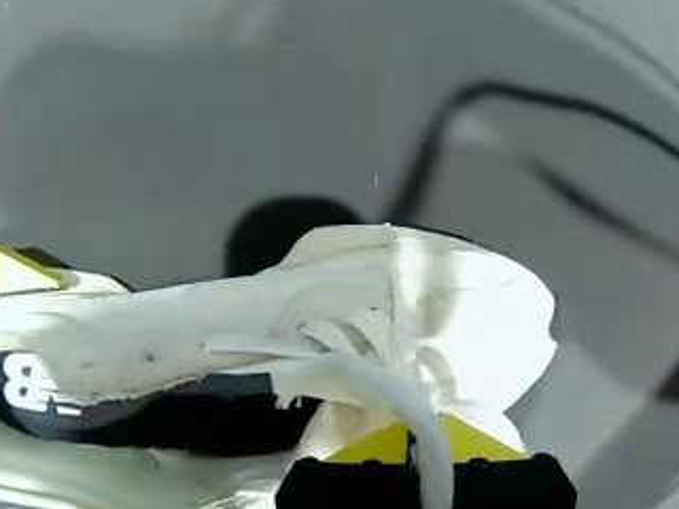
distance camera point (614,64)
A) 0.23 m B) 0.11 m
A)
What distance is point (503,172) from the camera at?
A) 0.36 m B) 0.14 m C) 0.57 m D) 0.23 m
D)
Measure point (607,149) to point (550,109), straight line.
A) 0.16 m B) 0.03 m C) 0.09 m D) 0.05 m
D)
point (607,149) further than 0.3 m from cam
A) No B) Yes
A)
How far is point (550,109) from where the picture was taken?
A) 0.45 m B) 0.23 m C) 0.11 m
B)
What's the camera's distance to point (223,143)?
A) 0.71 m B) 1.32 m C) 0.21 m D) 0.39 m
C)
